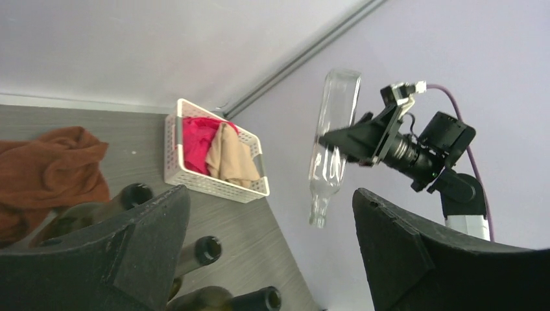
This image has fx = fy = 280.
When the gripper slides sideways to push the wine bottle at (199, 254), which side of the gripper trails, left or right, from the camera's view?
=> right
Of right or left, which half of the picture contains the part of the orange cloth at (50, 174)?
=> left
